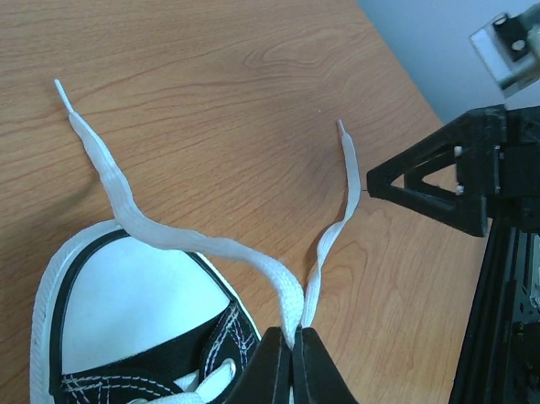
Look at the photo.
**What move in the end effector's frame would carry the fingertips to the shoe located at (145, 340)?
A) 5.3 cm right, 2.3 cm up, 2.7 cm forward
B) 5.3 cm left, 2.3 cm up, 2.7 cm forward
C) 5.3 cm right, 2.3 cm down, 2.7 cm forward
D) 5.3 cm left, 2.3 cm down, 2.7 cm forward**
D

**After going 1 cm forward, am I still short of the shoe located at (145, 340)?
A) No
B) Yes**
B

